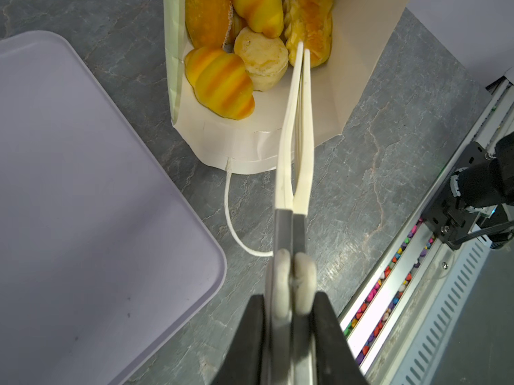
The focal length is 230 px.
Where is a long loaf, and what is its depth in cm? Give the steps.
Pixel: (308, 13)
Edge pixels: (284, 23), (332, 23)
Size in pixels = 332 − 284 = 48 px
True size ≈ 6.4 cm
Depth = focal length × true size ÷ size in pixels = 230 × 6.4 ÷ 48 = 30.7 cm
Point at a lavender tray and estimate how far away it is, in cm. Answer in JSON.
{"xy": [59, 189], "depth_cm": 25.4}
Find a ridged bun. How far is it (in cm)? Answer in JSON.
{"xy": [222, 80], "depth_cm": 25.6}
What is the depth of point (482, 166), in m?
0.338
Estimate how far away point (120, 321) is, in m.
0.234
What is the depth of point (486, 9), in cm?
44.9
